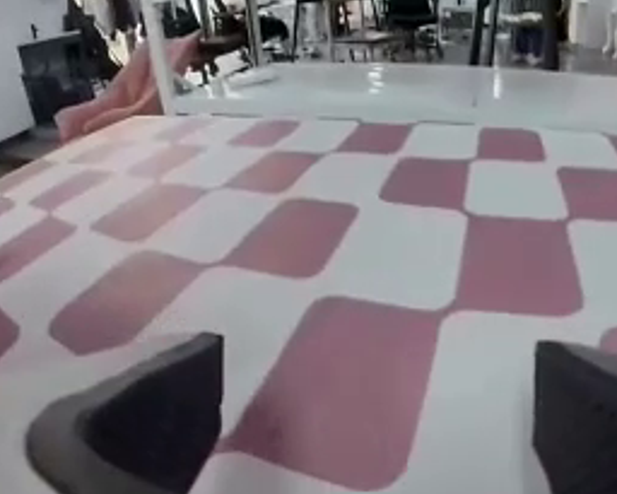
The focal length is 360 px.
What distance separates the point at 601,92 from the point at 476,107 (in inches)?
19.22

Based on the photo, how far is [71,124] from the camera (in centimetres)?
171.5

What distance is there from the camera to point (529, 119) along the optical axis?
687 millimetres

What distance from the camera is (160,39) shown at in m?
1.037

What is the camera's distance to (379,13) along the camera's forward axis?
355.9 centimetres

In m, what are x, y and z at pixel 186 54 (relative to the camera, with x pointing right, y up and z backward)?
(-0.626, 0.910, -1.604)

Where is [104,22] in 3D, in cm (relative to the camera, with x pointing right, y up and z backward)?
(-249.9, 246.4, -355.8)

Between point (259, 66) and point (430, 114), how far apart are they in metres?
1.060

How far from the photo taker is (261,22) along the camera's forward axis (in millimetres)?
2725

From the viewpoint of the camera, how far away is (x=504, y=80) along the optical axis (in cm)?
98.2

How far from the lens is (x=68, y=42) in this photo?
10.639ft

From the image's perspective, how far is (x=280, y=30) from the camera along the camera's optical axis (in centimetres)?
288.0

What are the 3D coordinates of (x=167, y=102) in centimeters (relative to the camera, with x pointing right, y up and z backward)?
(-49.6, 47.3, -116.3)

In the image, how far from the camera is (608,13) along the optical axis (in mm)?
2881
